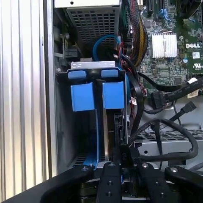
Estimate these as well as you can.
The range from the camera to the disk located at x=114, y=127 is 7 inches.
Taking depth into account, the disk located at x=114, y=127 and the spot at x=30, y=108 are 9 inches apart.
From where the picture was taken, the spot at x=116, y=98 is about 6 inches away.
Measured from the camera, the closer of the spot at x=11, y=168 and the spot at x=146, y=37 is the spot at x=146, y=37.
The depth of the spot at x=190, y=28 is 12 inches.
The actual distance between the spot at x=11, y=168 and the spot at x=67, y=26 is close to 11 inches.
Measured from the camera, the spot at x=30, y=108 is 13 inches away.
